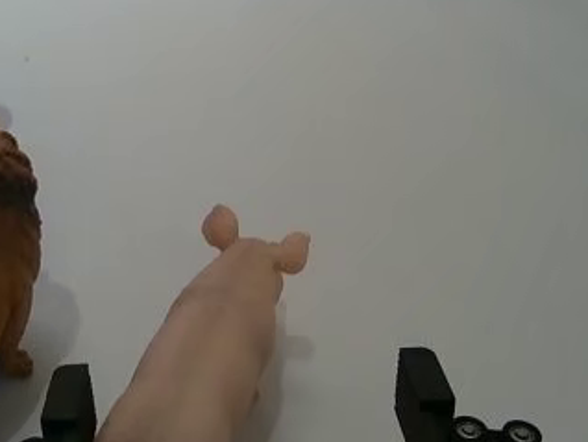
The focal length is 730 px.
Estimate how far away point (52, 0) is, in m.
0.389
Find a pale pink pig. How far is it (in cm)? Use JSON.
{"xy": [163, 441], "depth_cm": 16.6}
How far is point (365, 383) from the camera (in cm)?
22.4
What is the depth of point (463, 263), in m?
0.264
